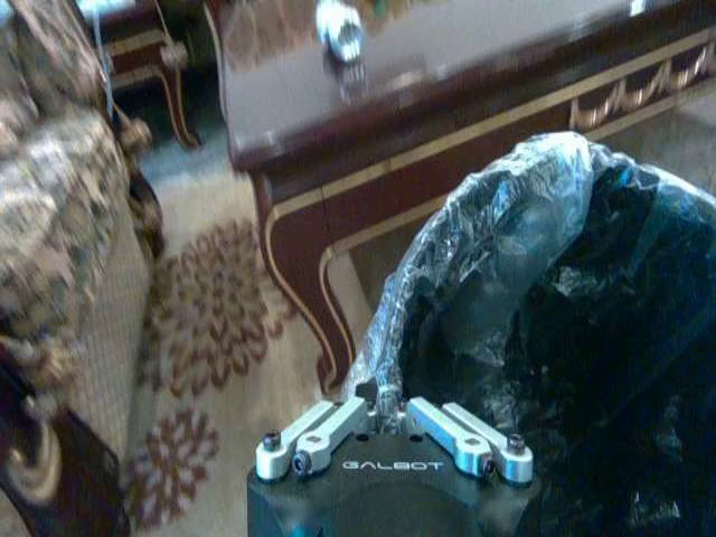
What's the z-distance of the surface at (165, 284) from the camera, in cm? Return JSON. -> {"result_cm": 123.4}
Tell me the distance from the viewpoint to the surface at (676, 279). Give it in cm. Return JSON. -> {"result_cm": 21.3}
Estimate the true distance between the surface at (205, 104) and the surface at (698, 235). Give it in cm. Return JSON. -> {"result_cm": 202.0}
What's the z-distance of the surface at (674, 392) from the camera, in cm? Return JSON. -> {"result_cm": 22.1}
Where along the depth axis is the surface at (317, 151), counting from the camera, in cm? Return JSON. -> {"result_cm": 55.9}
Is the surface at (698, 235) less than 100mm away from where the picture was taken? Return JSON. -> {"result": false}
